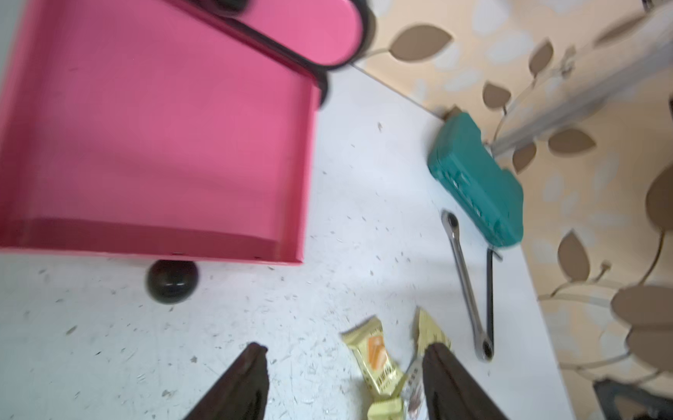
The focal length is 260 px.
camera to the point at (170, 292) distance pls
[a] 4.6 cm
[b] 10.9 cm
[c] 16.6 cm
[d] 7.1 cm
c
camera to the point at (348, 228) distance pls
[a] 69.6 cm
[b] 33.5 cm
b
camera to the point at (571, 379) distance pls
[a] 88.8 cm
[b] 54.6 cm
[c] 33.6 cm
b
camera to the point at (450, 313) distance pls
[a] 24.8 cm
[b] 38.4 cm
b
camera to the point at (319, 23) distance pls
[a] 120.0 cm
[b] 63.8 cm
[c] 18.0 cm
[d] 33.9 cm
c
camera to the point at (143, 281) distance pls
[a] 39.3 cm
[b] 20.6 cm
b
